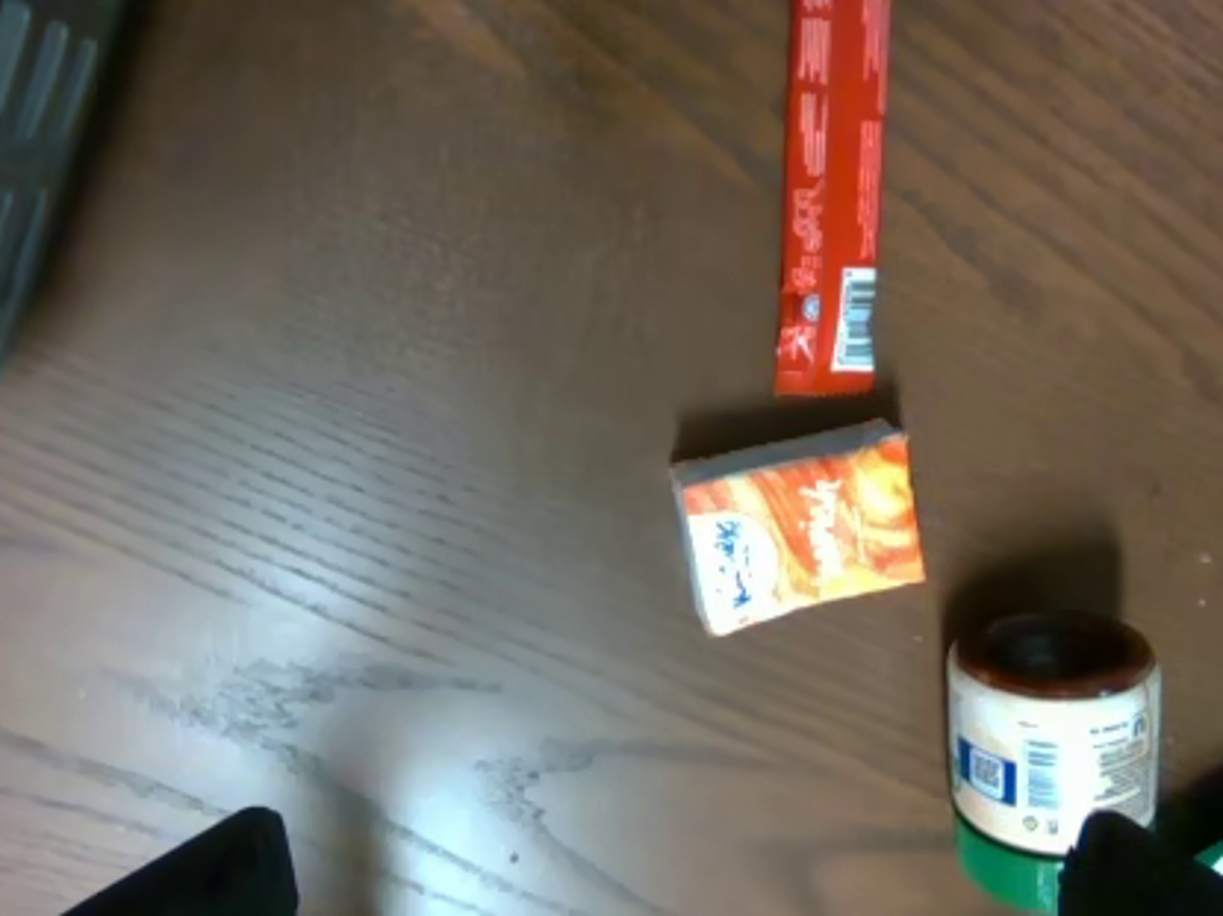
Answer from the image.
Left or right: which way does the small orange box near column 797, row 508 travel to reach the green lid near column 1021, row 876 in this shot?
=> right
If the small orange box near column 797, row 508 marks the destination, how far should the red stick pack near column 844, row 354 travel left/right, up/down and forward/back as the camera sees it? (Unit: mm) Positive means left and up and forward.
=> [+17, -49, -12]
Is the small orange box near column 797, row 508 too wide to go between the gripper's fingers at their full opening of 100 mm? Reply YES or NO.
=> NO
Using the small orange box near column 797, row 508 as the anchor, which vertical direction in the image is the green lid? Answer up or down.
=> down
